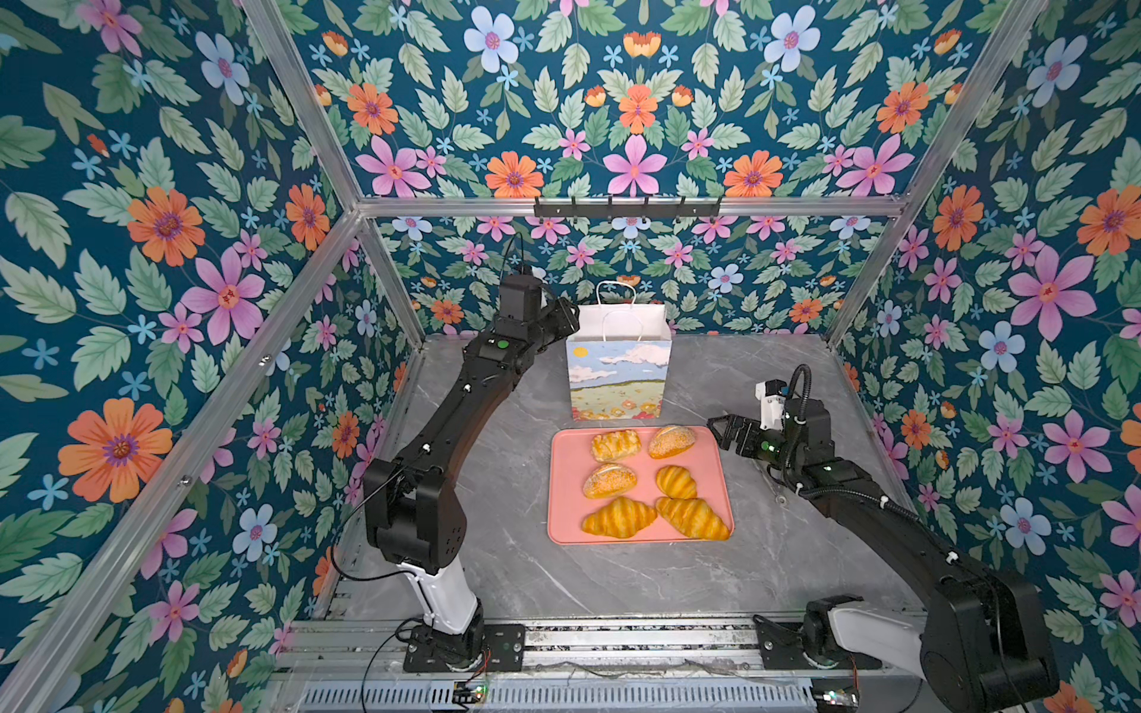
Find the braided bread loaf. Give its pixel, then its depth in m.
(607, 447), 0.963 m
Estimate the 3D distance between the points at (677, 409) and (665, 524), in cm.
29.3
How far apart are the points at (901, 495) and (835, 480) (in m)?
0.536
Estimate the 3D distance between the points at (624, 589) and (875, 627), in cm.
41.5
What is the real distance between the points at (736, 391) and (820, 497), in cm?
51.8
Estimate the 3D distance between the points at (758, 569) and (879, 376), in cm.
58.9
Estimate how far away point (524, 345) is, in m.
0.639
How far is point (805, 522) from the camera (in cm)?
90.1
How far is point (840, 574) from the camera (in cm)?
83.8
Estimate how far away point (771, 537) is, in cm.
88.2
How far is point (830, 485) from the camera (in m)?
0.598
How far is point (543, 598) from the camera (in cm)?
81.6
